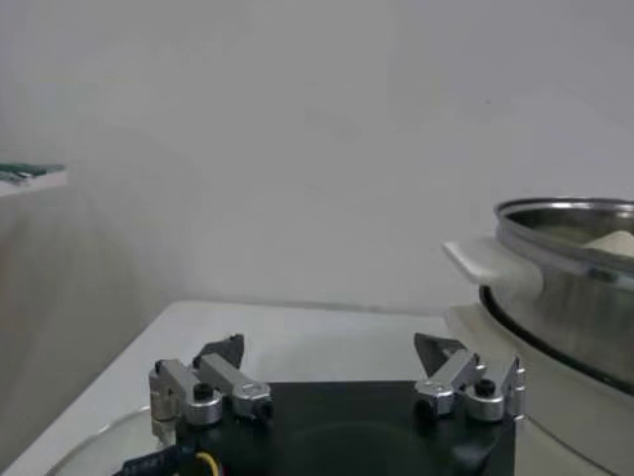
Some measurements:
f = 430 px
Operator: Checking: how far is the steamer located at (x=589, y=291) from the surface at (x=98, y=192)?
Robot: A string stretched from the steamer located at (x=589, y=291) to the surface at (x=98, y=192) would measure 65.9 cm.
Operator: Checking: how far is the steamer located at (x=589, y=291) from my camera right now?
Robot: The steamer located at (x=589, y=291) appears at a camera distance of 23.6 cm.
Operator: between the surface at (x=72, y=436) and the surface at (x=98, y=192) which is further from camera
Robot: Of the surface at (x=72, y=436) and the surface at (x=98, y=192), the more remote from the camera is the surface at (x=98, y=192).
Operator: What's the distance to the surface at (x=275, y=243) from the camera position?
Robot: The depth at the surface at (x=275, y=243) is 66.3 cm.
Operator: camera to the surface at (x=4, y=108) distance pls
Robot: The distance between the camera and the surface at (x=4, y=108) comes out to 63.5 cm.
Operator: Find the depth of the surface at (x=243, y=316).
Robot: The depth at the surface at (x=243, y=316) is 63.8 cm.
